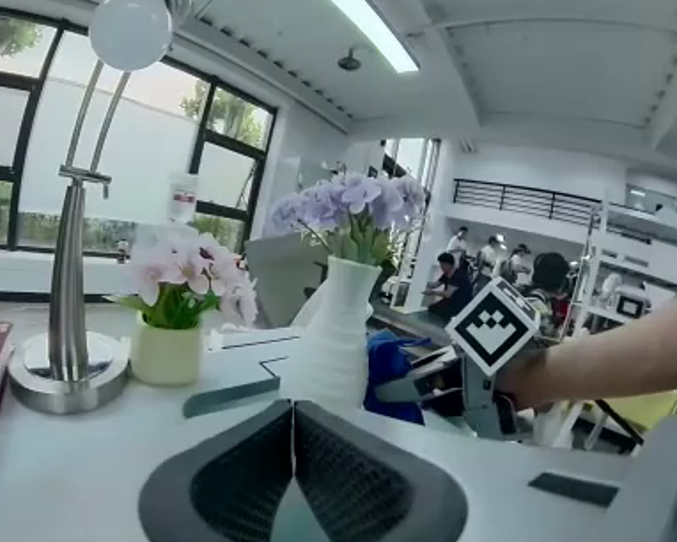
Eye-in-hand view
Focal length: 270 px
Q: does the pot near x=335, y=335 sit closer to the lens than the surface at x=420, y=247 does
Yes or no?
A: yes
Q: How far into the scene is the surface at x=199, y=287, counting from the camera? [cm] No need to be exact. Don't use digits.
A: twenty-seven centimetres
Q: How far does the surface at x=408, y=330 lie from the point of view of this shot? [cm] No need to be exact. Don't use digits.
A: three hundred two centimetres
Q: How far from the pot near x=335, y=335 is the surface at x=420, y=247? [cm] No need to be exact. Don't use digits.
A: three hundred fifty-seven centimetres
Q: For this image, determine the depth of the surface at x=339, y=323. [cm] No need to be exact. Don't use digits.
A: twenty-eight centimetres
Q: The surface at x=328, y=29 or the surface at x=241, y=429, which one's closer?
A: the surface at x=241, y=429
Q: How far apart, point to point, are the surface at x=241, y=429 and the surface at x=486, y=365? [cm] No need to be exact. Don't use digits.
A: twenty-four centimetres
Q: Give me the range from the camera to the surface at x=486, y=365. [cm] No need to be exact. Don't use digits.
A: twenty-four centimetres
